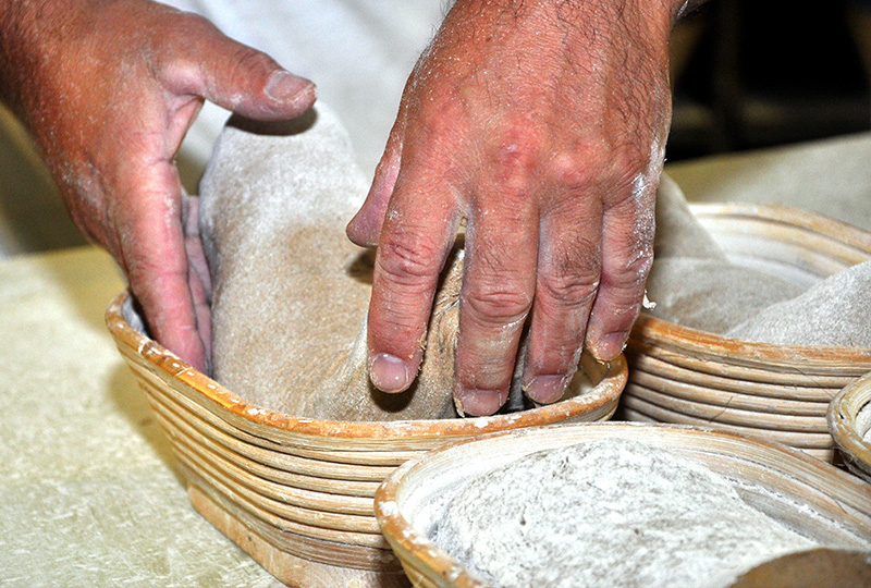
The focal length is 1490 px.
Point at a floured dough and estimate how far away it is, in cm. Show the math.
Position in the image: (305, 279)
Endpoints: (235, 118), (368, 418)
Apparent size = √((368 - 235)² + (418 - 118)²) = 328 px
Actual size ≈ 14.5 cm
Depth = focal length · actual size / apparent size = 1490 · 14.5 / 328 = 65.9 cm
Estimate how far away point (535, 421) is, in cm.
53.7
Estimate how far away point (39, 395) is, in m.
0.840
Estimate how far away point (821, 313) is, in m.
0.608
